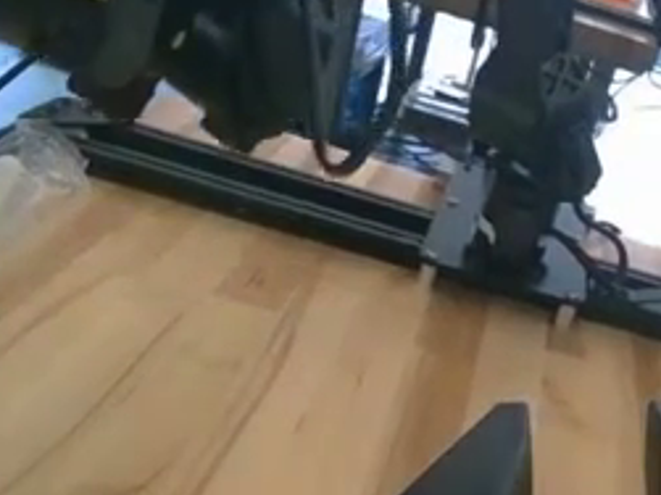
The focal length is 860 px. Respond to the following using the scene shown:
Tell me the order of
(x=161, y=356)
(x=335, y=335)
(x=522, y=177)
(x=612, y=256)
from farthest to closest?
1. (x=612, y=256)
2. (x=522, y=177)
3. (x=335, y=335)
4. (x=161, y=356)

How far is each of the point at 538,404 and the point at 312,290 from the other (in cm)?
17.1

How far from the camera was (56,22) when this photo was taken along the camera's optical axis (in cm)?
26.5

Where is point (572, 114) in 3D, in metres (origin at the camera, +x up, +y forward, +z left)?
(0.091, 0.565, -0.164)

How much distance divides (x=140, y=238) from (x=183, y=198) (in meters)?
0.067

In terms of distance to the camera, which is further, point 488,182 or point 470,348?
point 488,182

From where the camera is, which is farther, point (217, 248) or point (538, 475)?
point (217, 248)

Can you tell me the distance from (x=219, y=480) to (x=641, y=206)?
2594mm

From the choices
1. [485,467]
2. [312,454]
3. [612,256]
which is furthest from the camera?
[612,256]

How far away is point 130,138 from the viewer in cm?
71.9

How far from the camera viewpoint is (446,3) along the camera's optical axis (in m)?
1.745

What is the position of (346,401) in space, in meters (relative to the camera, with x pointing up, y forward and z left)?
(-0.088, 0.491, -0.011)

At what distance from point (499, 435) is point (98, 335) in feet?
1.469

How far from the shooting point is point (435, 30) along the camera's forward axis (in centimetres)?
295.7

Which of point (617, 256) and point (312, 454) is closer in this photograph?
point (312, 454)

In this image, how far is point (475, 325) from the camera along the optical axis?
23.05 inches

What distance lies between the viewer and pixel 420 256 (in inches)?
24.76

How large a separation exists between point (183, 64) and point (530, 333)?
311 mm

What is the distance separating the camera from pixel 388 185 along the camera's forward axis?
758mm

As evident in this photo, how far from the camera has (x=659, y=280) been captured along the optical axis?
643 millimetres

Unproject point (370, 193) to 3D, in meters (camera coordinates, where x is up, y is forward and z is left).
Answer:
(0.043, 0.704, -0.035)

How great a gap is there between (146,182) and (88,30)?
0.424 meters

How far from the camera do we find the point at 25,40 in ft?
0.894
